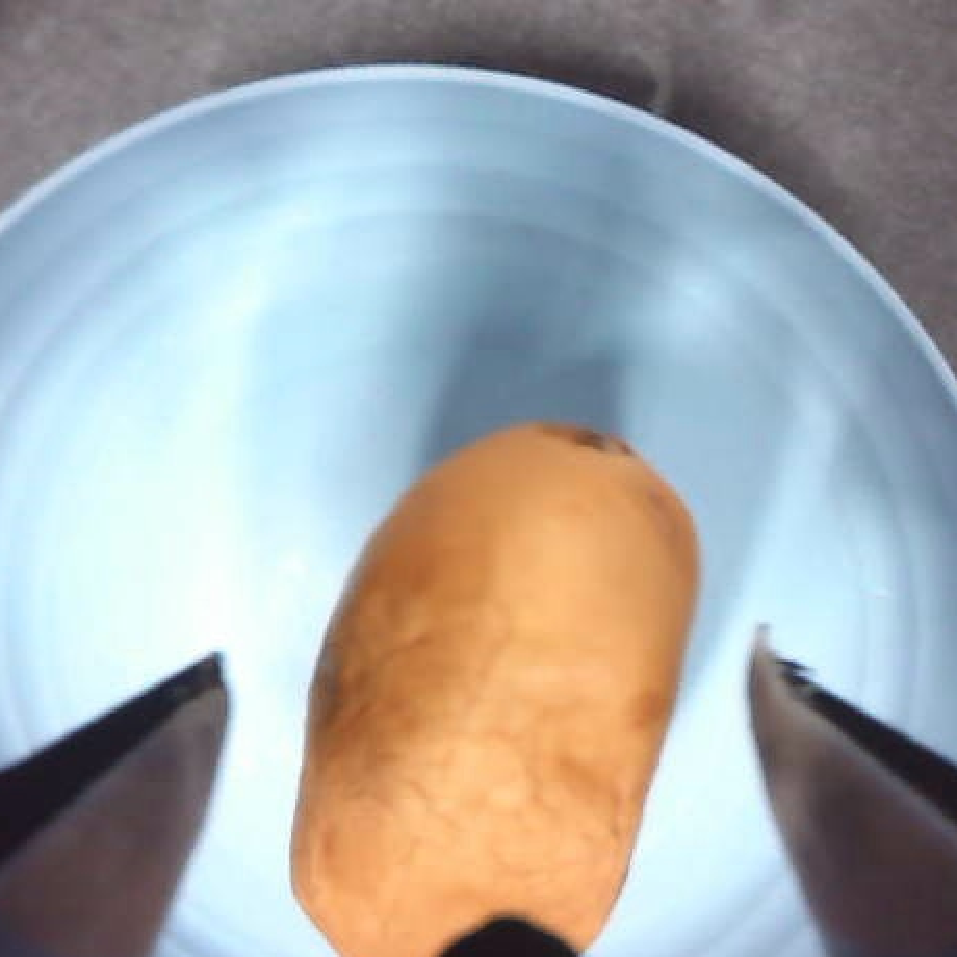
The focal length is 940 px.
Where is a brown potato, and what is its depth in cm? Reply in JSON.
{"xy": [492, 695], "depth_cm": 12.2}
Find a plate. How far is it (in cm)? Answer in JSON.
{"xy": [140, 431], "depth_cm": 16.9}
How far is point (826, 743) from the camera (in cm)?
10.9
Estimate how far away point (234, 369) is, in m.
0.167
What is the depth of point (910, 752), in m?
0.102
